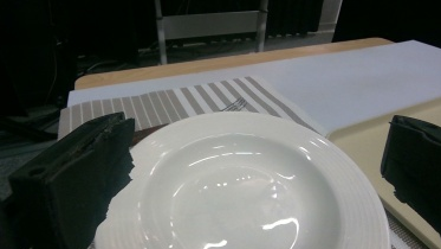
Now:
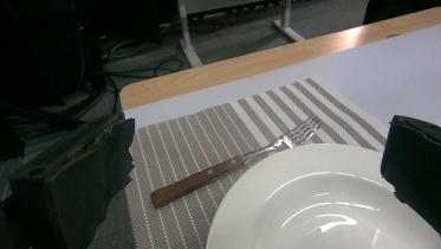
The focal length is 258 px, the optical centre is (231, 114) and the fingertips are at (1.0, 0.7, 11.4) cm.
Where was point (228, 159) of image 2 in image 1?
[158, 125]
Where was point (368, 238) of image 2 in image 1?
[267, 187]
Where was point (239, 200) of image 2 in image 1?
[151, 146]
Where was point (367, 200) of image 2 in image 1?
[271, 157]
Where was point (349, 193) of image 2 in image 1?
[256, 151]
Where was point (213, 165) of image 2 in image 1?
[144, 128]
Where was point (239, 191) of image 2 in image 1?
[153, 139]
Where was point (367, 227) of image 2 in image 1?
[269, 179]
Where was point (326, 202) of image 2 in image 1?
[235, 156]
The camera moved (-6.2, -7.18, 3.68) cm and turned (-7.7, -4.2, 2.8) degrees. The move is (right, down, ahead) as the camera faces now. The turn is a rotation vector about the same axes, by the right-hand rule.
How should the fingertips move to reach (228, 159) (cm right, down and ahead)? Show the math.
Match in image 1: (158, 125)
Lens distortion: small
Without the rotation = (158, 125) rotated by (7.7, 4.2, -2.8) degrees = (178, 93)
Shift in y = 93 - 159 = -66 px
Pixels from centre = 93 - 114 = -21 px
Depth = (focal length * move down - pixels from centre * move ahead) / shift = (258 * (-7.18) - (-21) * 3.68) / (-66) = (-1852.44 - (-77.28)) / (-66) = -1775.16 / (-66) = 26.9 cm
Right of the camera = (x - centre x) * depth / focal length = (228 - 231) * 26.9 / 258 = -0.3 cm
Down from the camera = (y - centre y) * depth / focal length = (159 - 114) * 26.9 / 258 = 4.7 cm
Offset = (right, down, depth) - fingertips = (-0.3, 4.7, 26.9) - (1.0, 0.7, 11.4) = (-1.3, 4.0, 15.5) cm
Between the fingers? no
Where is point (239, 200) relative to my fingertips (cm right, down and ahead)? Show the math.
Match in image 1: (151, 146)
Lens distortion: small
Without the rotation = (151, 146) rotated by (7.7, 4.2, -2.8) degrees = (173, 114)
Shift in y = 114 - 200 = -86 px
Pixels from centre = 114 - 114 = 0 px
Depth = (focal length * move down - pixels from centre * move ahead) / shift = (258 * (-7.18) - 0 * 3.68) / (-86) = (-1852.44 - 0) / (-86) = -1852.44 / (-86) = 21.5 cm
Right of the camera = (x - centre x) * depth / focal length = (239 - 231) * 21.5 / 258 = 0.7 cm
Down from the camera = (y - centre y) * depth / focal length = (200 - 114) * 21.5 / 258 = 7.2 cm
Offset = (right, down, depth) - fingertips = (0.7, 7.2, 21.5) - (1.0, 0.7, 11.4) = (-0.3, 6.5, 10.1) cm
Between the fingers? no
